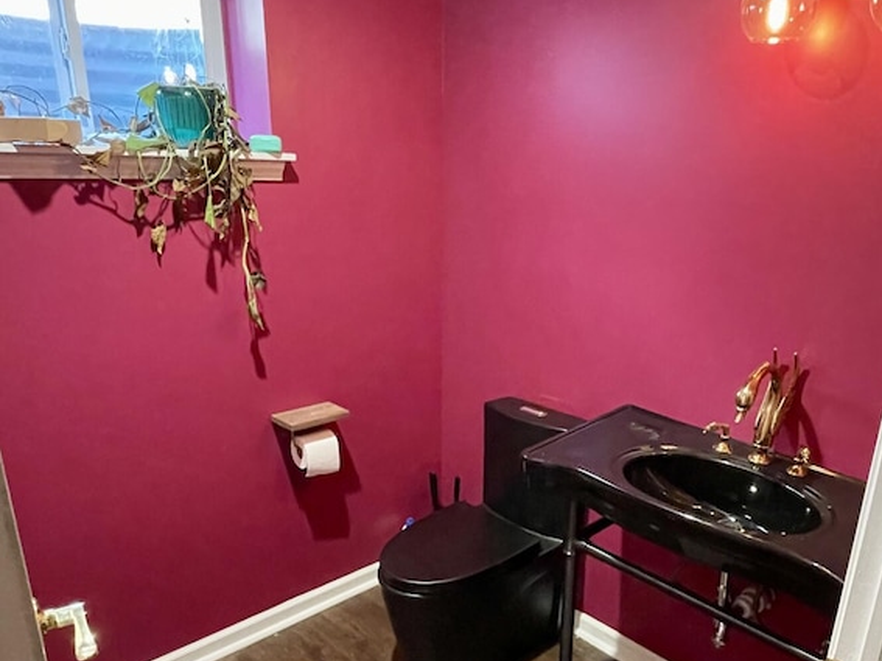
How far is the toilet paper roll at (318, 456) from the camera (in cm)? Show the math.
Edges: (290, 453), (341, 453)
True size ≈ 15.7 cm
Size in pixels = 341 - 290 = 51 px
Focal length ≈ 720 px
Distance from the camera = focal length · true size / size in pixels = 720 · 15.7 / 51 = 221.6 cm
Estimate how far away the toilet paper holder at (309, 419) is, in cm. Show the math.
Edges: (275, 426), (346, 409)
True size ≈ 22.9 cm
Size in pixels = √((346 - 275)² + (426 - 409)²) = 73 px
Distance from the camera = focal length · true size / size in pixels = 720 · 22.9 / 73 = 225.9 cm
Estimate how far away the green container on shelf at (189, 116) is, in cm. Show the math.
Edges: (153, 116), (223, 116)
True size ≈ 17.5 cm
Size in pixels = 223 - 153 = 70 px
Distance from the camera = focal length · true size / size in pixels = 720 · 17.5 / 70 = 180.0 cm
